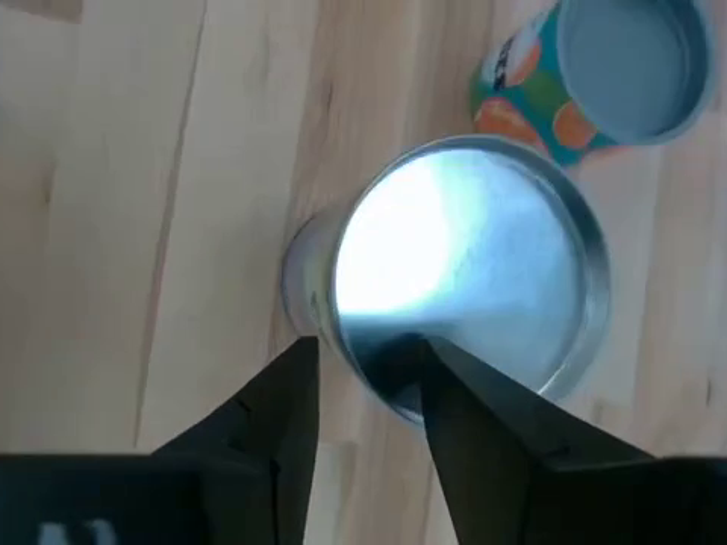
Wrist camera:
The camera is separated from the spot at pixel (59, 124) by 16.8 centimetres.
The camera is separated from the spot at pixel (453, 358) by 9.4 centimetres.
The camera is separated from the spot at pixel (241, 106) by 18.8 centimetres.
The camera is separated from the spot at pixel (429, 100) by 21.1 centimetres.
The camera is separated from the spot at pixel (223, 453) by 5.6 centimetres.
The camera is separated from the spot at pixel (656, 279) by 24.4 centimetres.
